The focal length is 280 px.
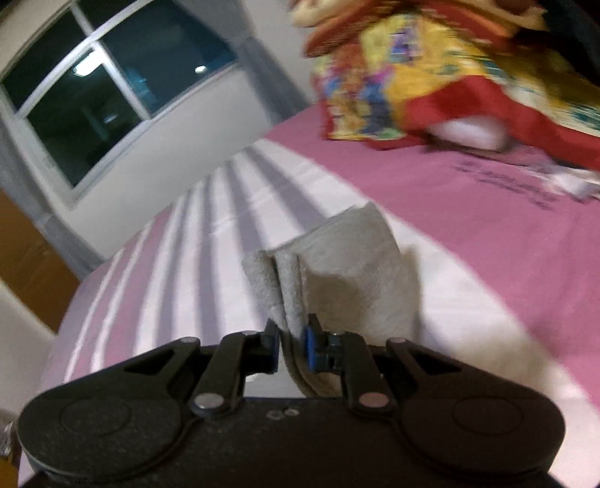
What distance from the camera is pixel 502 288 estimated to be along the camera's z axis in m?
0.197

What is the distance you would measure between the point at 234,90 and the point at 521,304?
1.914 m

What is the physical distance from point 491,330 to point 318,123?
85.1cm

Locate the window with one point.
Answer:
[93,94]

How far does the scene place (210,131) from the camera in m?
1.684

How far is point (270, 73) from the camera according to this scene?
1521mm

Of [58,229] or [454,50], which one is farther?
[58,229]

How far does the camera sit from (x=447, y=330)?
0.203m

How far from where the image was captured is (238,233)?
53.4cm

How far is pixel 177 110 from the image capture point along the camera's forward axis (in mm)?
1564

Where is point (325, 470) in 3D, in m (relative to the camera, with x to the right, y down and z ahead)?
(0.005, 0.037, 0.036)

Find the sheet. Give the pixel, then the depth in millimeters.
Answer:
(468, 225), 269 millimeters

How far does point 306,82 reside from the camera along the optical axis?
1.681m

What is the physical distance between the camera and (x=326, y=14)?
0.435m

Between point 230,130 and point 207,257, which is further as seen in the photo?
point 230,130

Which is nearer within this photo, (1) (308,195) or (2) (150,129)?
(1) (308,195)

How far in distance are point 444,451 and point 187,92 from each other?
6.561 feet

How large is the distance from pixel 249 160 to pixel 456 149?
2.352 ft

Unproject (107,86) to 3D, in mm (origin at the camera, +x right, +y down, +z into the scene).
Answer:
(-1277, -1131, 1341)
